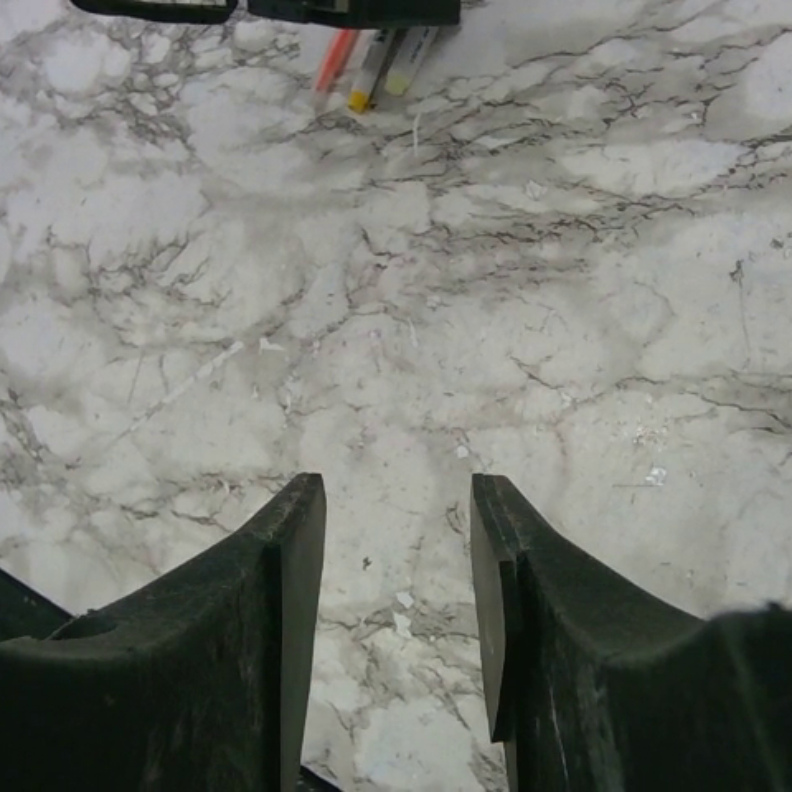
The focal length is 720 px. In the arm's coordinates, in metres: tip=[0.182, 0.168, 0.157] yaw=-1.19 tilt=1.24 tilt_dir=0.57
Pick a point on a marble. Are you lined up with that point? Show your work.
Marble: pixel (692, 273)
Going straight down, the gripper lands at: (595, 552)
Gap right in the image ~ 0.049 m
Gap up in the image ~ 0.105 m
Image right, in the arm's axes = (cos(yaw), sin(yaw)) = (cos(-1.19), sin(-1.19)) = (0.372, -0.928)
Image up, in the arm's axes = (-sin(yaw), cos(yaw)) = (0.928, 0.372)
Move = gap right * image right + gap up * image up = 0.049 * (0.372, -0.928) + 0.105 * (0.928, 0.372) = (0.116, -0.006) m
New position = tip + move = (0.182, 0.168) + (0.116, -0.006) = (0.298, 0.162) m
Length of the move = sqrt(0.116**2 + (-0.006)**2) = 0.116 m
Lined up (within 0.02 m)? 0.116 >= 0.02, so no
